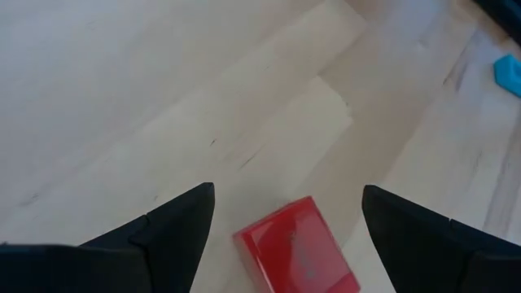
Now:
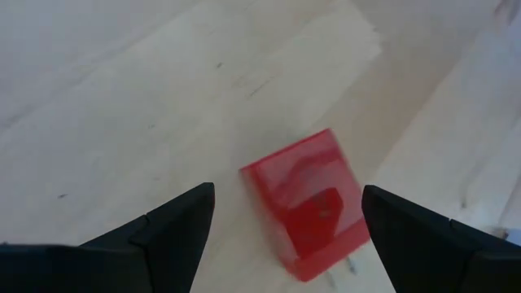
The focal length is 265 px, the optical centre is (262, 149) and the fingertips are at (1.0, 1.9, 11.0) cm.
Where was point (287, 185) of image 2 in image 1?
[276, 248]
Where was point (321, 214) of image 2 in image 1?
[308, 273]
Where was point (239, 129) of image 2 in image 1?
[232, 197]
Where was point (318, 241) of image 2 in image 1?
out of view
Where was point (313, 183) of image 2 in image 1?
[299, 246]
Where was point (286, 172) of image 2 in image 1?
[274, 235]
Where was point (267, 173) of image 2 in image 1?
[257, 236]
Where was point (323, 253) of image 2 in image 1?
out of view
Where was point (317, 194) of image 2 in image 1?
[303, 255]
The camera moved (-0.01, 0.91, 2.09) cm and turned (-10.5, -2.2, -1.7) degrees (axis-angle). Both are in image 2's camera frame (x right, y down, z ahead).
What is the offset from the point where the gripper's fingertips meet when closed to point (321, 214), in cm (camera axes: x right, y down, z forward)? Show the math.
Match in image 1: (308, 273)
Lens distortion: small, but the point shifts too little to triangulate reliably
Estimated depth ≈ 11.6 cm
Right of the camera = (x - centre x) × depth / focal length = (321 - 262) × 11.6 / 265 = 2.6 cm
Down from the camera = (y - centre y) × depth / focal length = (214 - 149) × 11.6 / 265 = 2.8 cm
Offset = (right, down, depth) - fingertips = (2.6, 2.8, 11.6) - (1.0, 1.9, 11.0) = (1.6, 0.9, 0.6) cm
Is that point where the fingertips would close? maybe
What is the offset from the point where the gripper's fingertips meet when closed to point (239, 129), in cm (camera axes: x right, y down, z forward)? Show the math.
Match in image 1: (232, 197)
Lens distortion: small
Without the rotation = (232, 197) rotated by (10.5, 2.2, 1.7) degrees = (242, 147)
Disparity in y = 147 - 129 = 18 px
Pixels from centre = 147 - 149 = -2 px
Depth = (focal length × move down - pixels from centre × move ahead) / disparity = (265 × 0.91 - (-2) × 2.09) / 18 = (241.15 - (-4.18)) / 18 = 245.33 / 18 = 13.6 cm
Right of the camera = (x - centre x) × depth / focal length = (239 - 262) × 13.6 / 265 = -1.2 cm
Down from the camera = (y - centre y) × depth / focal length = (129 - 149) × 13.6 / 265 = -1.0 cm
Offset = (right, down, depth) - fingertips = (-1.2, -1.0, 13.6) - (1.0, 1.9, 11.0) = (-2.2, -2.9, 2.6) cm
Is that point where the fingertips would close? no
